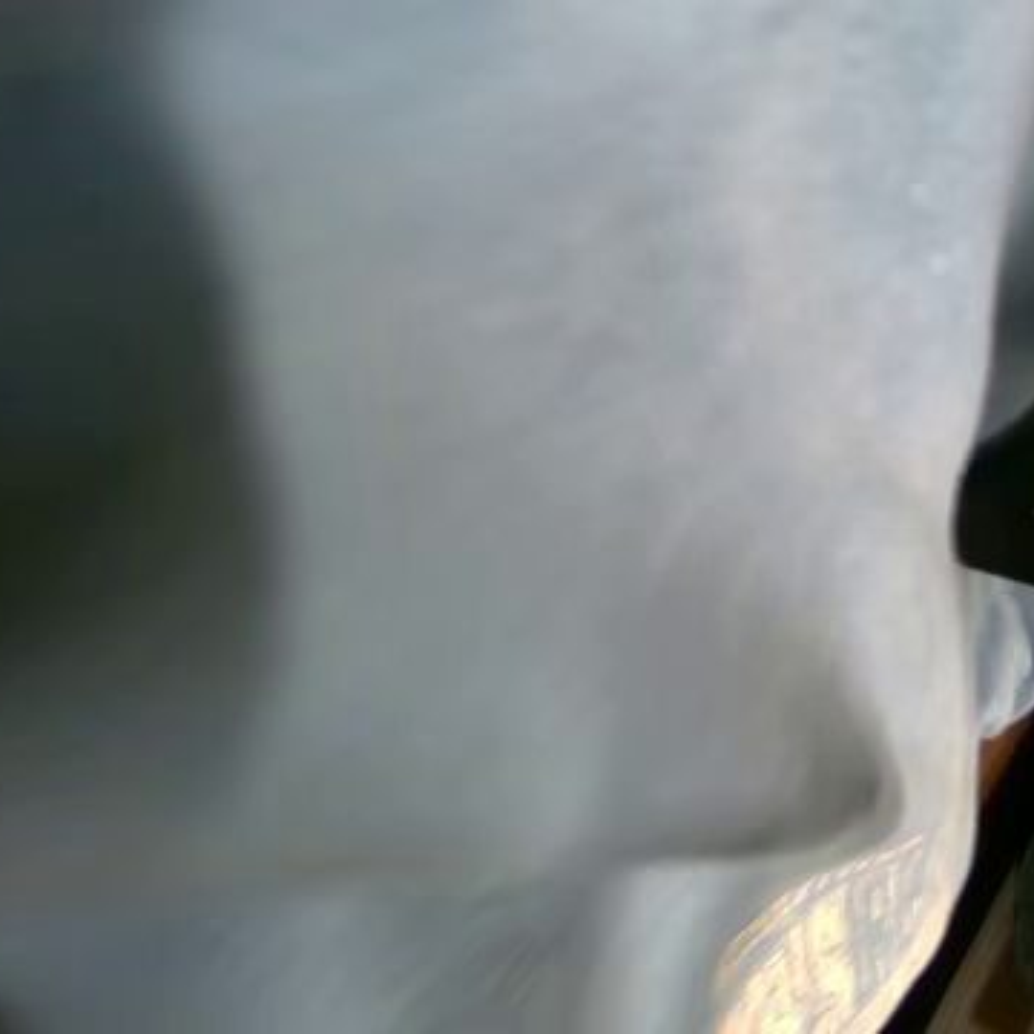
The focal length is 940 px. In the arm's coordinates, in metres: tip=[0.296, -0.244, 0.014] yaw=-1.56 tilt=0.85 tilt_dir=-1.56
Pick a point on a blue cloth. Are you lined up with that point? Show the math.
Blue cloth: at (446, 432)
Spot straight below the gripper: (464, 728)
Offset right in the image ≈ 0.004 m
Offset up in the image ≈ 0.036 m
Image right, in the arm's axes = (cos(yaw), sin(yaw)) = (cos(-1.56), sin(-1.56)) = (0.011, -1.000)
Image up, in the arm's axes = (-sin(yaw), cos(yaw)) = (1.000, 0.011)
Move = offset right * image right + offset up * image up = 0.004 * (0.011, -1.000) + 0.036 * (1.000, 0.011) = (0.036, -0.004) m
Target = tip + move = (0.296, -0.244) + (0.036, -0.004) = (0.332, -0.248) m
Distance to move = sqrt(0.036^2 + (-0.004)^2) = 0.036 m
Lined up (within 0.02 m)? 0.036 >= 0.02, so no
